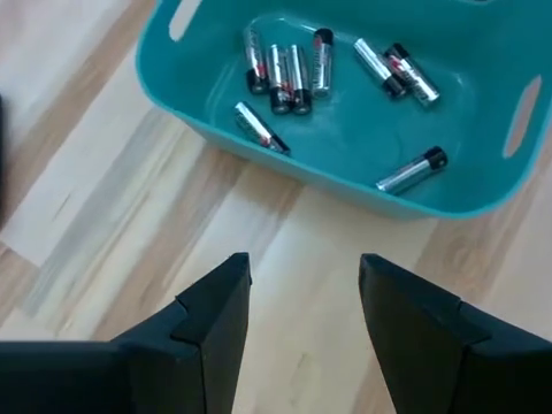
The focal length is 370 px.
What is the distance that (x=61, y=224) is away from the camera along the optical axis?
10.33 inches

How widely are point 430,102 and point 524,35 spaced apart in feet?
0.205

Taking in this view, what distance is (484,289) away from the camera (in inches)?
9.17

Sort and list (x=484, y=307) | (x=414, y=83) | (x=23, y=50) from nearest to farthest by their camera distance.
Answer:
1. (x=484, y=307)
2. (x=414, y=83)
3. (x=23, y=50)

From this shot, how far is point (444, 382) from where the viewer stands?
62mm

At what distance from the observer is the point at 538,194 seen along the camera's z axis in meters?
0.244

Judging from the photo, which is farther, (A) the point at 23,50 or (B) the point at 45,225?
(A) the point at 23,50

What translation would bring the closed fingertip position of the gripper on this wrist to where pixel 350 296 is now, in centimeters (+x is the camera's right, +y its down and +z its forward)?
(3.9, 3.7, 12.8)

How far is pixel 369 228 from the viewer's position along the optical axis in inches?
9.72

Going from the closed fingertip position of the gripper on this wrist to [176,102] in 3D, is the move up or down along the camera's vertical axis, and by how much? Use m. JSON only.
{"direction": "up", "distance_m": 0.083}

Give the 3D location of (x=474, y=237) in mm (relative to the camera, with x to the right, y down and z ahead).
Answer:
(128, 20, 240)

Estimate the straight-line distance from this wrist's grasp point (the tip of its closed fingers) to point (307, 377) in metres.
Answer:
0.147

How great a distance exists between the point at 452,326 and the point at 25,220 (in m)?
0.292

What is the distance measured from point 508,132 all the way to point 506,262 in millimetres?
85

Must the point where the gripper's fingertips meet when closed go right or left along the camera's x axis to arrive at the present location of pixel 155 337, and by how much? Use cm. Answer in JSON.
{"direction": "left", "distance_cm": 2.8}

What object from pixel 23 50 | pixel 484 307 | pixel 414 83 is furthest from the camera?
pixel 23 50

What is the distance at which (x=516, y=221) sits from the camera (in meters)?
0.241

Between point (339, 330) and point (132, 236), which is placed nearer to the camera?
point (339, 330)

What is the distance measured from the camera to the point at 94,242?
0.258m

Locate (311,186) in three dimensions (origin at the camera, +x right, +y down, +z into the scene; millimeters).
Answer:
(24, -14, 255)

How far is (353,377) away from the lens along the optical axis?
22.7 centimetres

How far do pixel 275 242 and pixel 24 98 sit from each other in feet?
0.750

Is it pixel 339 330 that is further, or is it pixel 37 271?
pixel 37 271

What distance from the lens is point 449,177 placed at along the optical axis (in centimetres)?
24.2

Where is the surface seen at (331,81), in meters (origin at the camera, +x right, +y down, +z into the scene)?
(0.040, -0.090, 0.268)

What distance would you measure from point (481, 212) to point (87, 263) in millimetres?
241

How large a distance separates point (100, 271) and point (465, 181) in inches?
9.63
